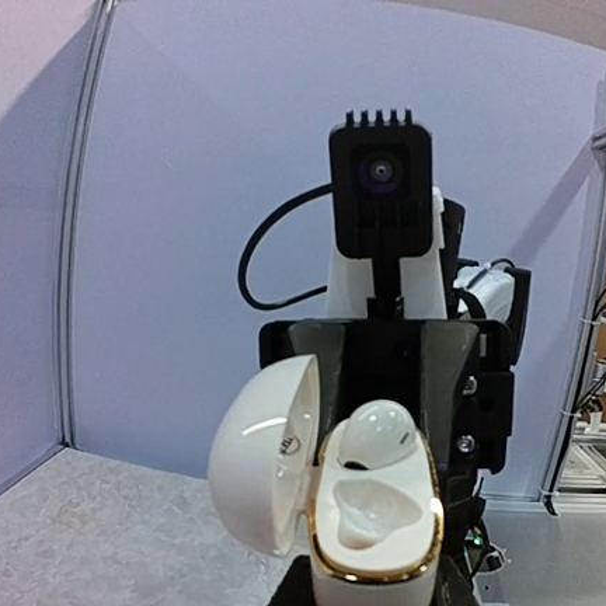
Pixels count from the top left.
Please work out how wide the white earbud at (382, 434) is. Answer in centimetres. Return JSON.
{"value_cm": 1.3}
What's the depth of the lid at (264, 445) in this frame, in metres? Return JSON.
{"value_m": 0.083}
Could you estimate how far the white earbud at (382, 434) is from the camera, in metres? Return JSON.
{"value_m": 0.088}
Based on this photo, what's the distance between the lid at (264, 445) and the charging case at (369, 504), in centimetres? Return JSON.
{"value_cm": 2.2}
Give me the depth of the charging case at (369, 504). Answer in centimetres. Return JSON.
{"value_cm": 7.5}
